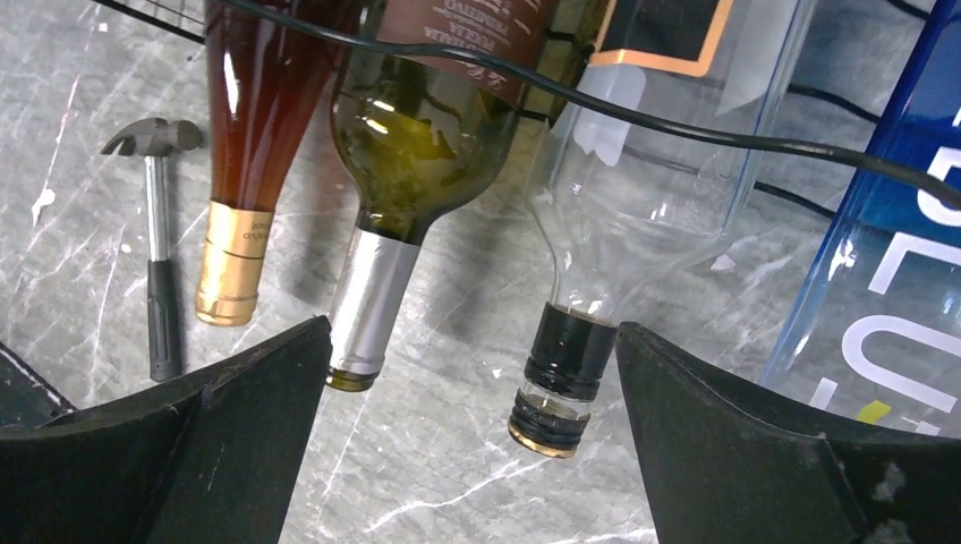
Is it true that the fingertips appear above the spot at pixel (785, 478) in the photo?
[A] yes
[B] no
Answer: A
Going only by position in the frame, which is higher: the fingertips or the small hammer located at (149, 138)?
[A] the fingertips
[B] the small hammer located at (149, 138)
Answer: B
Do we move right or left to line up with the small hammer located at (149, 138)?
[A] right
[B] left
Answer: B
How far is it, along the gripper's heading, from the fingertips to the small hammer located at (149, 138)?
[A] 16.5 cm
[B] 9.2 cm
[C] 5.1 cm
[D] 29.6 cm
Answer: A
